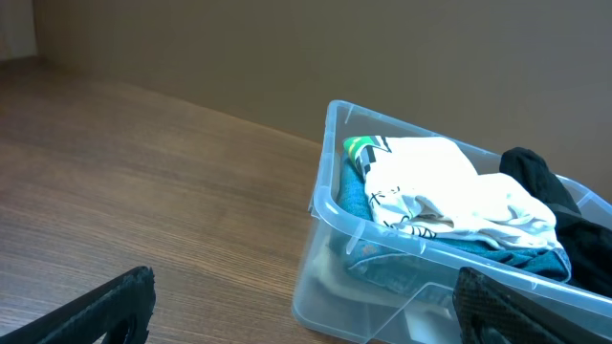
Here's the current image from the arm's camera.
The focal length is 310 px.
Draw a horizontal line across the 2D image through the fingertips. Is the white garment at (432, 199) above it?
Yes
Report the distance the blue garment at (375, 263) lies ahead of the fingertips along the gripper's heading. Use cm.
~9.7 centimeters
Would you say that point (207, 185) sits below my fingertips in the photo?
No
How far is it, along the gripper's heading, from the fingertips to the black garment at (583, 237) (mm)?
~177 millimeters
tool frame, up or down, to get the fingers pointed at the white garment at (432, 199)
Down
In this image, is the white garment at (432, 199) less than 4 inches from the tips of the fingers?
No
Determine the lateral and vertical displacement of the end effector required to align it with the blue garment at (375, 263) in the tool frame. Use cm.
Right 4.9 centimeters, then down 8.0 centimeters
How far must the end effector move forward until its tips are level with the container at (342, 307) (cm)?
~10.8 centimeters
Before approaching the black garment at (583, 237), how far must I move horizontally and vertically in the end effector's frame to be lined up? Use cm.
Right 27.7 centimeters, then down 12.1 centimeters
